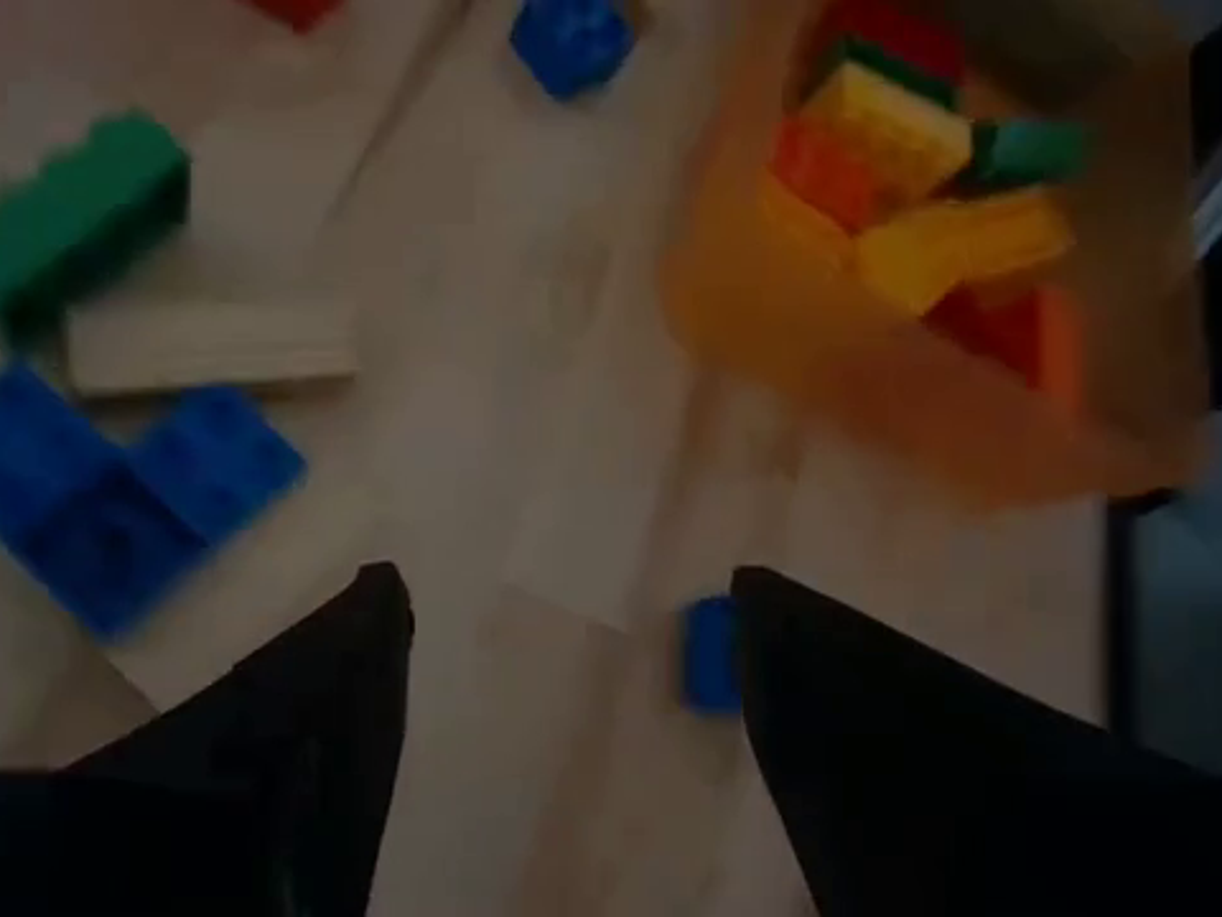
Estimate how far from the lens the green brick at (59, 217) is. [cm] 19.7 centimeters
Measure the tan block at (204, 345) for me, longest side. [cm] 7.1 centimeters
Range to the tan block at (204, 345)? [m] 0.217 meters
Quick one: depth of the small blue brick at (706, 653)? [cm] 24.5 centimeters
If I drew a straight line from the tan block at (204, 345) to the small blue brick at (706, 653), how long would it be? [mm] 167 millimeters
